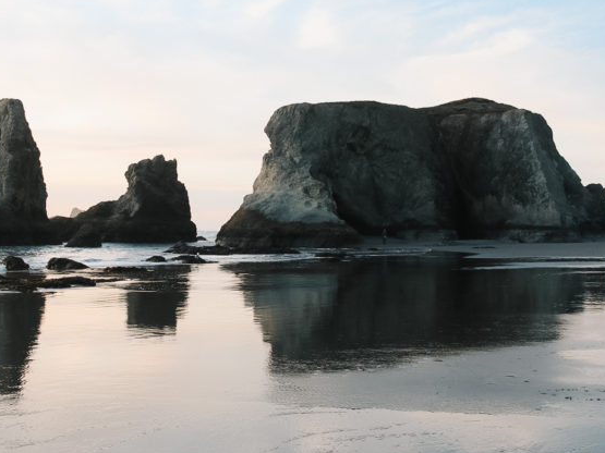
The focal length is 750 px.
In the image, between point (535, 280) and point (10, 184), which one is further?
point (10, 184)

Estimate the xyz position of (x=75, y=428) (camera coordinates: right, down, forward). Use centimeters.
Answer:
(-174, 155, 579)

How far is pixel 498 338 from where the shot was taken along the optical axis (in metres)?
10.6

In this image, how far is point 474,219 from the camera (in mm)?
69674

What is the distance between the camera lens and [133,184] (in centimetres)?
7620

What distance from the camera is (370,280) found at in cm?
2254

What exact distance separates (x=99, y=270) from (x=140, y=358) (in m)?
20.1

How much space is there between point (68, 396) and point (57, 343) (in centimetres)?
355

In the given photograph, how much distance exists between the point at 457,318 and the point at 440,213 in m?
53.0

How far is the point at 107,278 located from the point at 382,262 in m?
13.3

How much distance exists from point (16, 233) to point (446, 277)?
52.6m

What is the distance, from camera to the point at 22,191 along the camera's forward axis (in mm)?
69470

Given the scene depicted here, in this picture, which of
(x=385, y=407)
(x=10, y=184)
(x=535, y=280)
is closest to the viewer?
(x=385, y=407)

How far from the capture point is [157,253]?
51.4m

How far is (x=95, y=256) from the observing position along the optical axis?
44741 millimetres

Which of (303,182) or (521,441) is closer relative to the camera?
(521,441)

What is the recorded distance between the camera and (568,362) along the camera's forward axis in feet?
28.6

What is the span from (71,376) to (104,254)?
4151cm

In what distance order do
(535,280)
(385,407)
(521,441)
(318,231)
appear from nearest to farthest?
(521,441) → (385,407) → (535,280) → (318,231)

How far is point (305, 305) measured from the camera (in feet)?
50.6

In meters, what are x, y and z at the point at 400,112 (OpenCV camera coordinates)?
(8.90, -10.36, 67.80)

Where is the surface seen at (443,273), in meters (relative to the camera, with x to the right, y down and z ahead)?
(4.65, 1.55, 24.98)

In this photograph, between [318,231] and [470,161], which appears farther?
[470,161]
